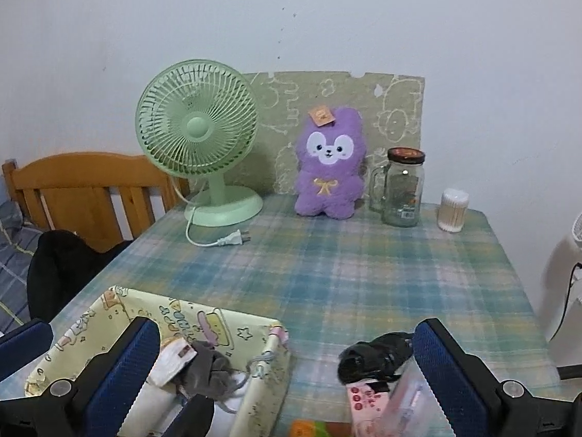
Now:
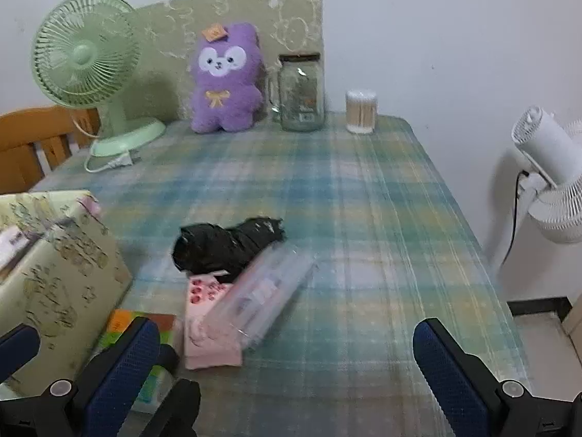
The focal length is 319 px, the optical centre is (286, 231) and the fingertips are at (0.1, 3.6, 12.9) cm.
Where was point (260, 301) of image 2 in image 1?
[418, 410]
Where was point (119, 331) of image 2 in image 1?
out of view
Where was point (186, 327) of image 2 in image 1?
[355, 430]
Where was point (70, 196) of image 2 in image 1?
[254, 321]
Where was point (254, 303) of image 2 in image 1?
[415, 413]
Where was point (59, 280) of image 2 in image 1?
[263, 406]
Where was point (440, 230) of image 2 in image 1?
[524, 339]
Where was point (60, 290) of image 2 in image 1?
[263, 414]
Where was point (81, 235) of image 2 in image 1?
[276, 364]
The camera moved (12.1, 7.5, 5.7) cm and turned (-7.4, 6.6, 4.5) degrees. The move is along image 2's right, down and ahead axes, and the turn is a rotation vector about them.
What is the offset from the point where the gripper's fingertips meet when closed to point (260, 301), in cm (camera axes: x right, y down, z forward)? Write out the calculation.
Match in image 1: (418, 410)
Lens distortion: too large to triangulate
Depth by eye ≈ 21.2 cm
Right of the camera = (x - centre x) · depth / focal length = (260 - 286) · 21.2 / 319 = -1.7 cm
Down from the camera = (y - centre y) · depth / focal length = (301 - 231) · 21.2 / 319 = 4.7 cm
Offset = (right, down, depth) - fingertips = (-1.7, 4.7, 21.2) - (0.1, 3.6, 12.9) = (-1.8, 1.1, 8.3) cm
Would closing now pinch that exact spot? no
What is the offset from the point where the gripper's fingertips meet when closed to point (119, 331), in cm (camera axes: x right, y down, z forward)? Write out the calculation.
Match in image 1: out of view, so can't triangulate
Depth by eye ≈ 19.9 cm
Right of the camera ≈ -12.0 cm
Down from the camera ≈ 7.2 cm
Offset = (right, down, depth) - fingertips = (-12.0, 7.2, 19.9) - (0.1, 3.6, 12.9) = (-12.1, 3.6, 7.0) cm
Would closing now pinch that exact spot? no
